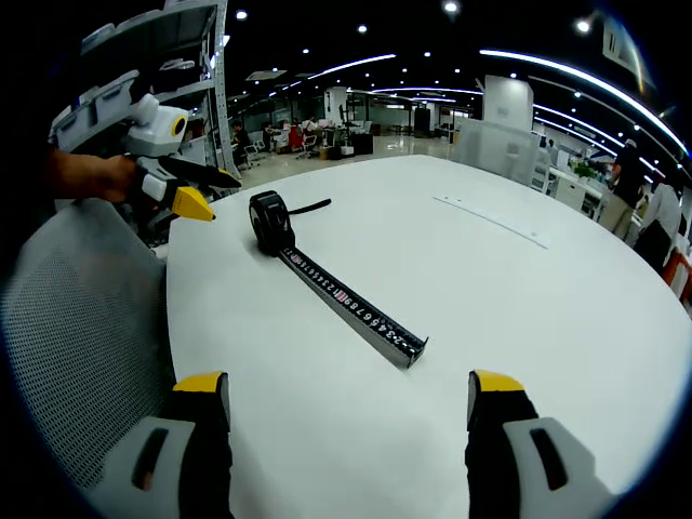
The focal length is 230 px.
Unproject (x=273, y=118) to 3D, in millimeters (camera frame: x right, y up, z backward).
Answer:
(-2144, 4098, -5075)

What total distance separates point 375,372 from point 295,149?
5569mm

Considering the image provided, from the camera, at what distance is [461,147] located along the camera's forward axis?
1016 mm

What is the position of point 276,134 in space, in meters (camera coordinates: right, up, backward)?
(-1.892, 3.361, -4.888)

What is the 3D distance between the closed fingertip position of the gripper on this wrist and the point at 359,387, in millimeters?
58

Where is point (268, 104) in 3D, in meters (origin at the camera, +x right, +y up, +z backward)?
(-2.280, 4.520, -4.872)

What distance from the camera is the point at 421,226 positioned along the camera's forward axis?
1.279 feet

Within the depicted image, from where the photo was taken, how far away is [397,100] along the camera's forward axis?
16.728 ft

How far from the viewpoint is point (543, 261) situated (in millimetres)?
303

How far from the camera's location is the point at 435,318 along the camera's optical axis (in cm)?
22.6

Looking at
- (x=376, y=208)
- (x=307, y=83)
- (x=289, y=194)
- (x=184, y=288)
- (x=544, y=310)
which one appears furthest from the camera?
(x=307, y=83)

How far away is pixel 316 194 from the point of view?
540 mm

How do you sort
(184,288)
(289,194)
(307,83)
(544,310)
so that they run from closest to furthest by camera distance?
(544,310), (184,288), (289,194), (307,83)

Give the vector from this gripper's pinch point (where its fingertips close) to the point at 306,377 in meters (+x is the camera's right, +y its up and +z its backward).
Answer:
(-0.042, -0.033, -0.051)

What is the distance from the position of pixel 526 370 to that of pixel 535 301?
119 millimetres

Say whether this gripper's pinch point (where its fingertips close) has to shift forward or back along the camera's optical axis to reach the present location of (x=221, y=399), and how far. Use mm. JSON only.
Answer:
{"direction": "back", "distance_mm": 47}

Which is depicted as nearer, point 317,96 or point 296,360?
point 296,360

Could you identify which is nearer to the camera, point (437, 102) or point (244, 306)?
point (244, 306)

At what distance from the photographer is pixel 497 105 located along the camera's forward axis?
11.184ft

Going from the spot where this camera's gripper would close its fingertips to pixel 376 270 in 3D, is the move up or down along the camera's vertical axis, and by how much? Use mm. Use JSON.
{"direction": "up", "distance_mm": 57}

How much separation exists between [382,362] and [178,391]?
0.16 m

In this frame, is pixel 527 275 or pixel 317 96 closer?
pixel 527 275

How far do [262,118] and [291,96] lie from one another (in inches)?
40.83

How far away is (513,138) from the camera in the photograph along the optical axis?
30.22 inches

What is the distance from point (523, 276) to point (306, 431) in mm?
342

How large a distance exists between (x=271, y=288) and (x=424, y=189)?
1.547 ft

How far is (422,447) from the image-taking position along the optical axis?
12.4 centimetres
